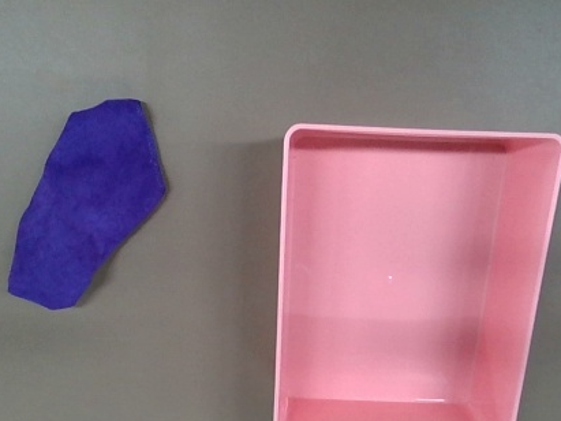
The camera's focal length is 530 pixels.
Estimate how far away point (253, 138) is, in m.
0.55
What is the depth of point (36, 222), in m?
0.57
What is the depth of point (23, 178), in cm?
56.5
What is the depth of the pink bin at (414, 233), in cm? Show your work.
Real size ~ 25.6 cm
Edges: (280, 287), (536, 298)
Size in the image = sqrt((536 - 280)**2 + (298 - 287)**2) = 256 px
Distance from the camera = focal length * real size / size in the image = 530 * 25.6 / 256 = 53.0 cm
